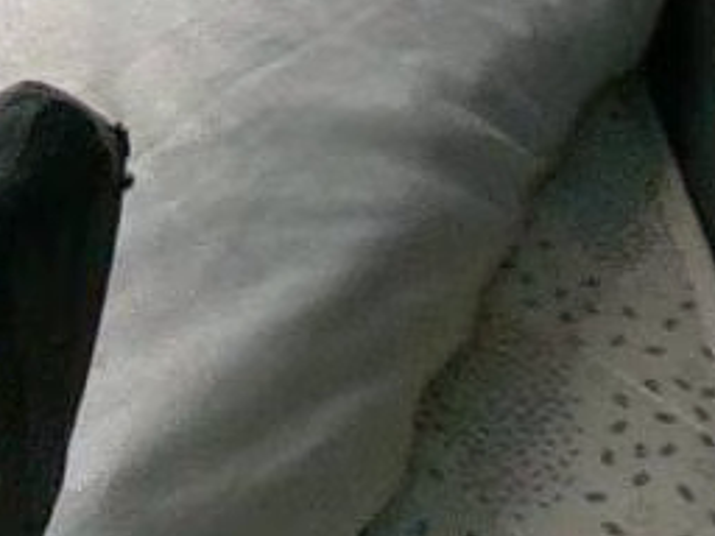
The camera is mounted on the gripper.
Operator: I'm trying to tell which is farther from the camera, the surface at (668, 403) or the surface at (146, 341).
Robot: The surface at (668, 403)
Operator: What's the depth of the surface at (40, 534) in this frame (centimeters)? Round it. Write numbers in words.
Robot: Nine centimetres
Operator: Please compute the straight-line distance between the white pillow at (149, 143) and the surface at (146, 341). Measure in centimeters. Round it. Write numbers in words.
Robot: Seven centimetres
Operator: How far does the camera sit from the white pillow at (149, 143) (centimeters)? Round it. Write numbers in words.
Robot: Thirty-seven centimetres
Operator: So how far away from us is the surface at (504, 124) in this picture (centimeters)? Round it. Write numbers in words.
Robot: Forty-six centimetres
